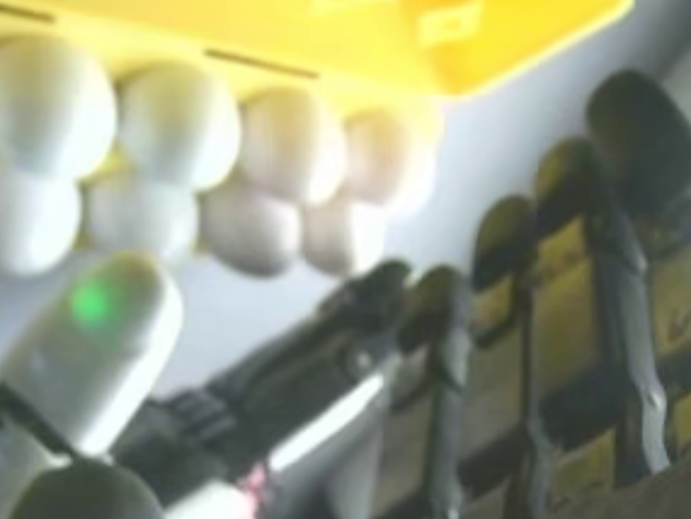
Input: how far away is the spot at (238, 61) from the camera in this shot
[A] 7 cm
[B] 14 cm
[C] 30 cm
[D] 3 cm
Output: C
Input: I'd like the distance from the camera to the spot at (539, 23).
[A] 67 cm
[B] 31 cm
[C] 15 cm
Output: B
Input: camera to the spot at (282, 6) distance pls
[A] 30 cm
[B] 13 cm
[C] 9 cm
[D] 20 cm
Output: A
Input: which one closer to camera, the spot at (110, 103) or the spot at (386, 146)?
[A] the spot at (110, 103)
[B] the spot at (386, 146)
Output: A
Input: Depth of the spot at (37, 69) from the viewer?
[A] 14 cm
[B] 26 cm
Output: B
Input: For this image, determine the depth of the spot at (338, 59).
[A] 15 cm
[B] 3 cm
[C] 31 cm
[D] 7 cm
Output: C
